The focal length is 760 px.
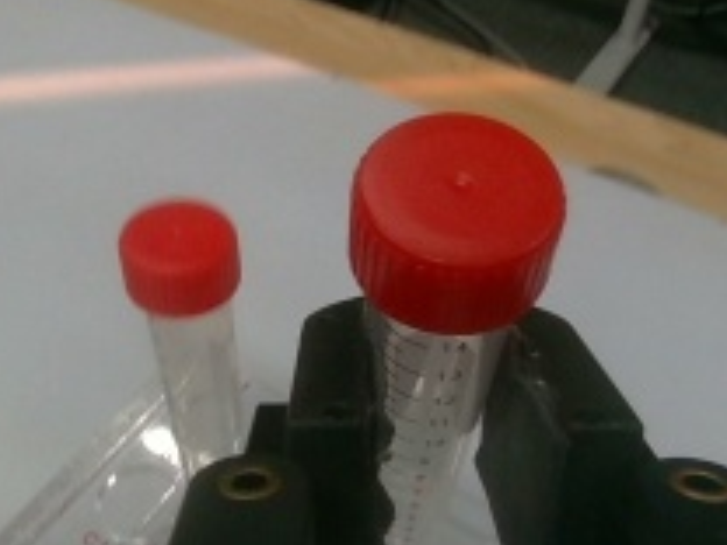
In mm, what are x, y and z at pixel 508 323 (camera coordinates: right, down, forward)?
(12, 4, 63)

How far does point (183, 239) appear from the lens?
13.2cm

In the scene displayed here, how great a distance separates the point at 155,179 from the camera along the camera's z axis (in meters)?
0.34

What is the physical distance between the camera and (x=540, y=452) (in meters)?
0.08

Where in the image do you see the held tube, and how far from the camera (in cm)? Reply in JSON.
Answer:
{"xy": [438, 379], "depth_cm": 7.6}

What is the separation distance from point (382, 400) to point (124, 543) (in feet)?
0.31

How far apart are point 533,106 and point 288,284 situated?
0.674 feet

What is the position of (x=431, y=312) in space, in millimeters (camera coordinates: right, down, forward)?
(5, 3, 61)

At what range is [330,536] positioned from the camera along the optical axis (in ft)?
0.25

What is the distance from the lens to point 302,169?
348mm

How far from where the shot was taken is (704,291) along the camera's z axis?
0.31 meters

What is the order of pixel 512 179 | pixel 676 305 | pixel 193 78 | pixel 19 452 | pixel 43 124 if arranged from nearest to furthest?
pixel 512 179
pixel 19 452
pixel 676 305
pixel 43 124
pixel 193 78

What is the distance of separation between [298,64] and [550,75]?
1284 millimetres

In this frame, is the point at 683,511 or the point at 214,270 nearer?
the point at 683,511

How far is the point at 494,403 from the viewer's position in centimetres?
9.0

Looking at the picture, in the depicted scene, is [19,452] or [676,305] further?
[676,305]

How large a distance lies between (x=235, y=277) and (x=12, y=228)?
0.703ft

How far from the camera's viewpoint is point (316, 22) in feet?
1.58
